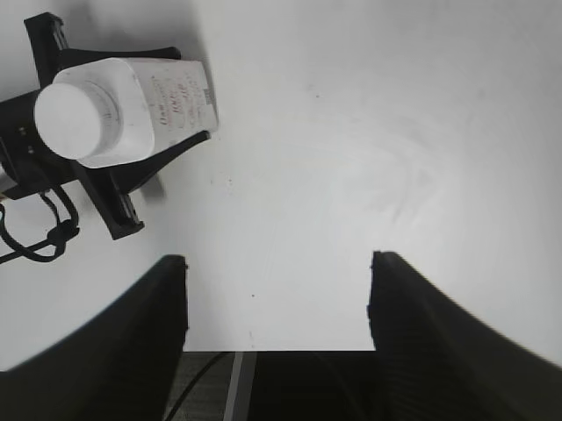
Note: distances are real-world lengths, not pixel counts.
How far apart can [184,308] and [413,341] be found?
0.200 ft

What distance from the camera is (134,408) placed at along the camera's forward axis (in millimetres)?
82

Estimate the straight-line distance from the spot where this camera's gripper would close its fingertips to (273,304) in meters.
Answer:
0.26

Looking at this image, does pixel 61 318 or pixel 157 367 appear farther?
pixel 61 318

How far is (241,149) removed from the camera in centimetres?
33.2

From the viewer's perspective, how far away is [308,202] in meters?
0.33

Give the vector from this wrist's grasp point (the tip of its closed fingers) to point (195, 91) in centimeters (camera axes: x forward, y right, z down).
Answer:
(17.0, -5.8, -9.5)

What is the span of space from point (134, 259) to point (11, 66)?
0.19 meters

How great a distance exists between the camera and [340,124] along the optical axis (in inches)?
12.04

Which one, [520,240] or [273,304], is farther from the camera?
[273,304]

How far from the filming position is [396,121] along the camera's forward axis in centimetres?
29.5

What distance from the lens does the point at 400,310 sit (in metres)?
0.10

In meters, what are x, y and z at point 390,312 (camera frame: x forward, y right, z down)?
(0.102, 0.025, 0.028)

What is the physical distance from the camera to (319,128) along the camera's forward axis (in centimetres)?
31.1

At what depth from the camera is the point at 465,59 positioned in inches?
10.71

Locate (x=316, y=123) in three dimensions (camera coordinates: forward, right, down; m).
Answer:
(0.310, 0.024, -0.051)

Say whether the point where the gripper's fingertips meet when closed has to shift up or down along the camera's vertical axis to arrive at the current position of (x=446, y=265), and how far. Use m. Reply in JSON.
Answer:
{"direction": "down", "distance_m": 0.027}

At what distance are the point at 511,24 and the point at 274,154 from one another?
173mm

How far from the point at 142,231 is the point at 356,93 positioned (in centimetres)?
21.8

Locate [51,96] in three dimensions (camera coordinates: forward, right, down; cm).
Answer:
(21.2, -11.3, -4.8)

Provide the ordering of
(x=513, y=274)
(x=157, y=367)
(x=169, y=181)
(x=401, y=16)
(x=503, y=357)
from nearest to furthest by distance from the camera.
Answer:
(x=503, y=357) < (x=157, y=367) < (x=401, y=16) < (x=513, y=274) < (x=169, y=181)

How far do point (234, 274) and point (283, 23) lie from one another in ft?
0.67

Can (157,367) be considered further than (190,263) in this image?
No

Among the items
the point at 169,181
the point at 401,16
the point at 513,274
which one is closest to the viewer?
the point at 401,16

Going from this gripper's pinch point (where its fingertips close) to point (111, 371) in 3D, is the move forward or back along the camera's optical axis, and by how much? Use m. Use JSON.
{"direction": "back", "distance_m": 0.051}

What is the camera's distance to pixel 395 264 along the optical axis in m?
0.11

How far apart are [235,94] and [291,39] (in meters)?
0.06
